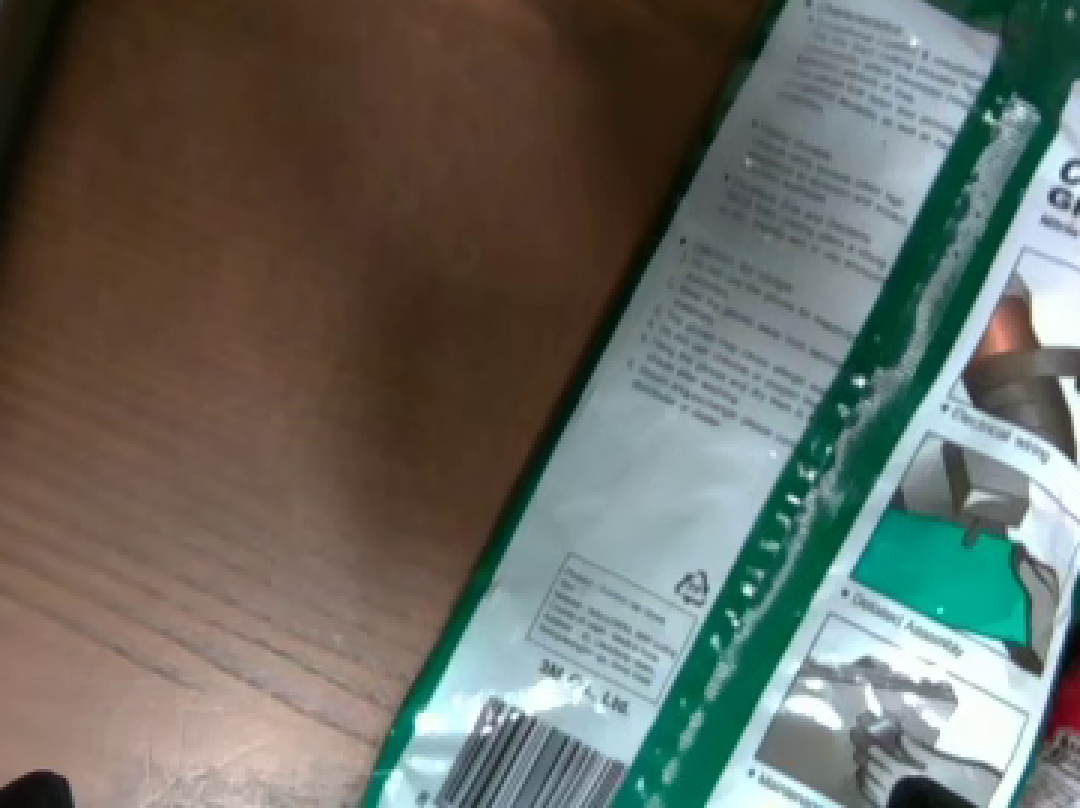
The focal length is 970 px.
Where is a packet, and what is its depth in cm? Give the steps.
Pixel: (1015, 156)
Edge pixels: (590, 358), (1075, 610)
Size in pixels = sqrt((1075 - 590)**2 + (610 - 358)**2) = 547 px
True size ~ 12.5 cm
Depth = focal length * true size / size in pixels = 970 * 12.5 / 547 = 22.2 cm
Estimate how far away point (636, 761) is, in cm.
22.2
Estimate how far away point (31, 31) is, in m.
0.219
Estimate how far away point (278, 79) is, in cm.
23.7
